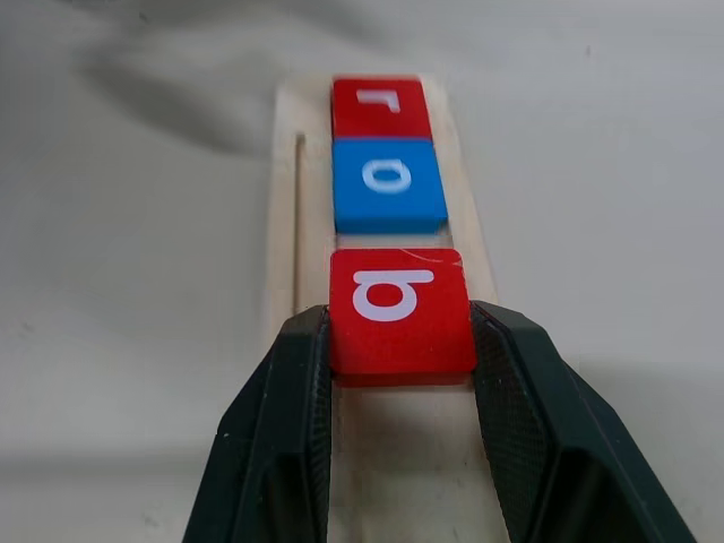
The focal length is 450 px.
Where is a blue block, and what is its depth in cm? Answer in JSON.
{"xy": [388, 183], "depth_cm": 12.8}
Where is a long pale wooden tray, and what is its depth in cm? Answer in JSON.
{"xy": [411, 474], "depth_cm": 9.4}
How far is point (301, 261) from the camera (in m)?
0.119
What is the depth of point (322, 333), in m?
0.085
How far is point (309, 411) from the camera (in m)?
0.063
